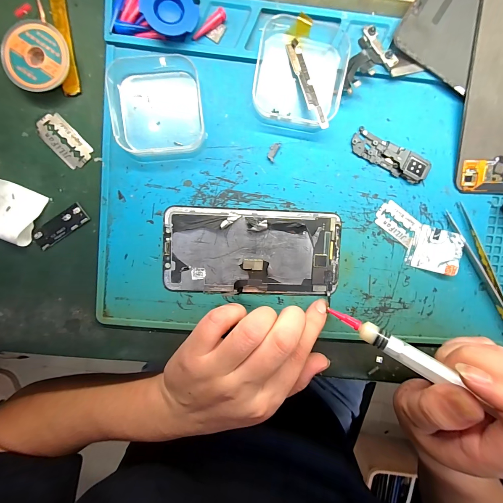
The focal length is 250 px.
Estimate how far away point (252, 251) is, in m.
0.195
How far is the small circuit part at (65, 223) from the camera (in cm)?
19.2
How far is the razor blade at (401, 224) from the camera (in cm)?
20.4
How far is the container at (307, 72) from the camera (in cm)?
18.1
